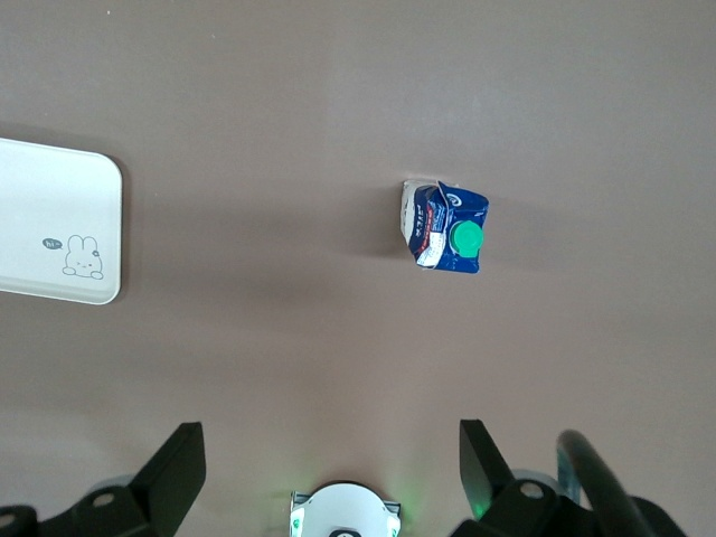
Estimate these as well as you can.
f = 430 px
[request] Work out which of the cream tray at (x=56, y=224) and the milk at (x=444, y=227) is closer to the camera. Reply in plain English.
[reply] The milk, I think.
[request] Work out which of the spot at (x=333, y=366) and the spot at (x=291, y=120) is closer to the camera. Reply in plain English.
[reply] The spot at (x=291, y=120), I think.
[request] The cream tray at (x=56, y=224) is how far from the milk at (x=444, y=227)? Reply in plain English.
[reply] About 21.7 in apart.
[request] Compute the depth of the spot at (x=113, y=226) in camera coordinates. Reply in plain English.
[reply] The camera is 24.1 in from the spot at (x=113, y=226).
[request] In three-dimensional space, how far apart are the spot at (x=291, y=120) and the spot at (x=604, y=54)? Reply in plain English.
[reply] Estimated: 16.4 in.
